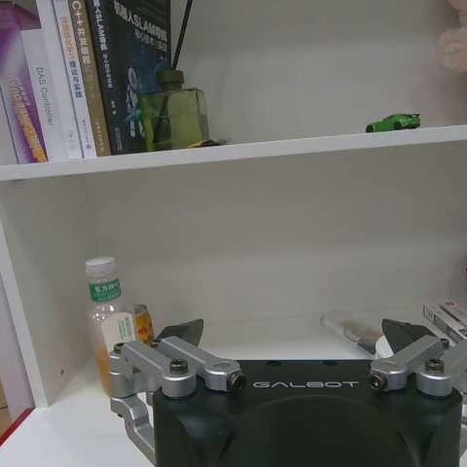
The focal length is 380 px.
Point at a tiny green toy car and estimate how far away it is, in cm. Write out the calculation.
Position in the image: (401, 121)
Opposite edges: (368, 125), (419, 120)
Size in pixels = sqrt((419 - 368)^2 + (125 - 120)^2) = 51 px
True size: about 7.4 cm
Distance from the camera = focal length * true size / size in pixels = 380 * 7.4 / 51 = 55.1 cm
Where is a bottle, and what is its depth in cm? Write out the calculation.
Position in the image: (111, 318)
Opposite edges: (89, 328), (133, 320)
Size in pixels = sqrt((133 - 89)^2 + (328 - 320)^2) = 45 px
True size: about 6.2 cm
Distance from the camera = focal length * true size / size in pixels = 380 * 6.2 / 45 = 52.4 cm
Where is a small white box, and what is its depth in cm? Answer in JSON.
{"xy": [452, 320], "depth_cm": 65.9}
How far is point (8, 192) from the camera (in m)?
0.508
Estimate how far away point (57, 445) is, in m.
0.475
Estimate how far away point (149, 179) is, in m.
0.715
